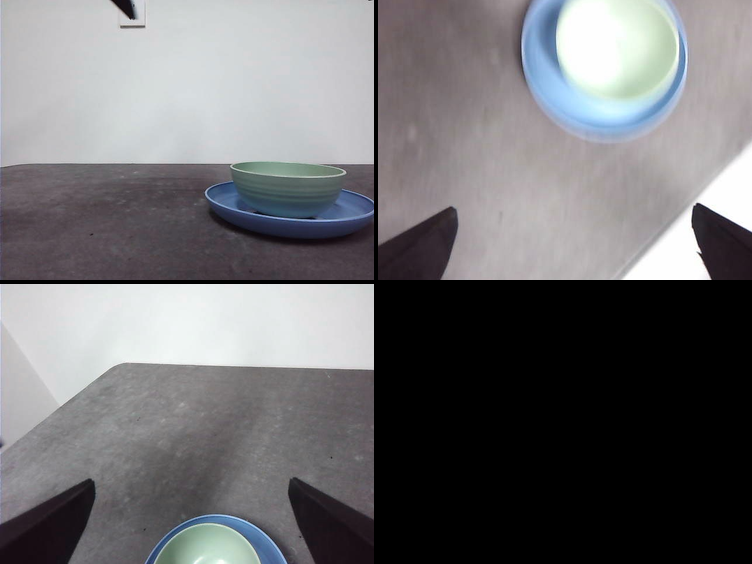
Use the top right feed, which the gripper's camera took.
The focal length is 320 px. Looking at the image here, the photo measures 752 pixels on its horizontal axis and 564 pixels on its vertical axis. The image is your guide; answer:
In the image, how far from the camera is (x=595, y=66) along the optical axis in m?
0.389

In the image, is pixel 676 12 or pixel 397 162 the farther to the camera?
pixel 676 12

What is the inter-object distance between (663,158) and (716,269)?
312 mm

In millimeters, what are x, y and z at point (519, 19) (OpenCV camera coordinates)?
(-55, -144, 379)

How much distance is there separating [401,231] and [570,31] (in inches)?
11.55

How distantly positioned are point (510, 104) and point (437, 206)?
0.140 metres

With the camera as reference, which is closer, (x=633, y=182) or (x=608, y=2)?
(x=608, y=2)

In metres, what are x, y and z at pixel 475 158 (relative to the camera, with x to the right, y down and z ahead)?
(-0.102, 0.021, 0.368)

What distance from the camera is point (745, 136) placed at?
0.420m

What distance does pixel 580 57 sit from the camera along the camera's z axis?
383mm

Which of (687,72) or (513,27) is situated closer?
(513,27)

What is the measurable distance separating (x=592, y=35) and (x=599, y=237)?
249mm

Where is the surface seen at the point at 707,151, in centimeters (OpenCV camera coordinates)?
(18.7, 1.6, 41.2)

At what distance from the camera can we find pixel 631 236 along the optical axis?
395mm

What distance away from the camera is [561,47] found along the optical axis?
0.363m

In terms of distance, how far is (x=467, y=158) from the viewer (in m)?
0.367

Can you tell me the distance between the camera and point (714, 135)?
1.357ft

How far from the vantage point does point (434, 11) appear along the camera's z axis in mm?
364

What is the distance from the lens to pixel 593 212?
0.388 metres

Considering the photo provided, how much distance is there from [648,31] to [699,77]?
0.100 metres

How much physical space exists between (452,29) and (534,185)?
0.662 ft
